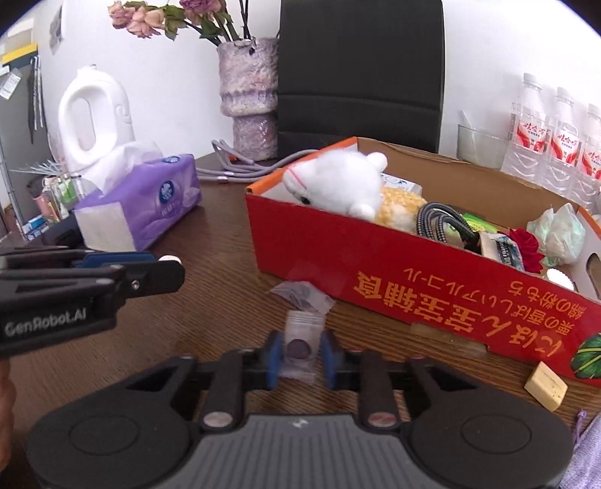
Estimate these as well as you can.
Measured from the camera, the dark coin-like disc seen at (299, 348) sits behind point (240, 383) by 5.5 cm.
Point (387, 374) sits 7.7 cm from the camera.
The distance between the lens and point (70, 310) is 7.3 cm.
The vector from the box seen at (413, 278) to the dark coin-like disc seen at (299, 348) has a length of 7.8 cm.
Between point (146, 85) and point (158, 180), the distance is 68.2 cm.
